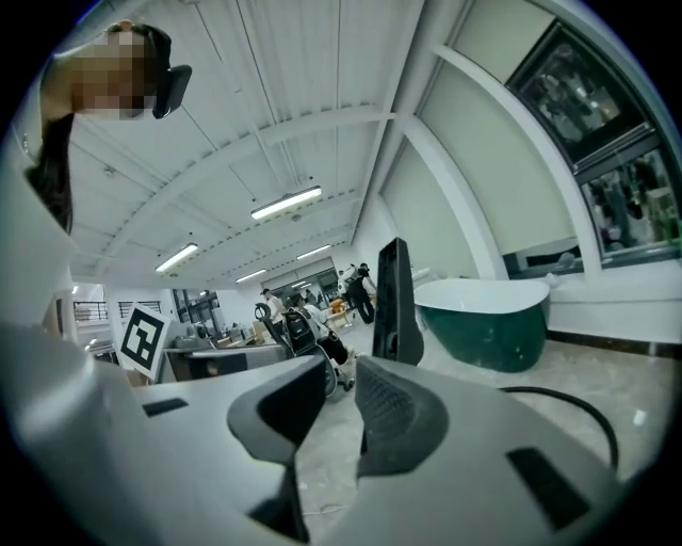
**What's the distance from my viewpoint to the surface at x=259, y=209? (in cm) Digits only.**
221.3

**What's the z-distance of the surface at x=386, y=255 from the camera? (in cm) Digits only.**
22.9

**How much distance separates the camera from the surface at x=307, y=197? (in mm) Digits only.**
2355

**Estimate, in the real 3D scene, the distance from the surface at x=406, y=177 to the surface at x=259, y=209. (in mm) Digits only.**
2270

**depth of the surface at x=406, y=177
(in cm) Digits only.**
207.8

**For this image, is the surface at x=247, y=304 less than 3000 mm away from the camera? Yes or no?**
no

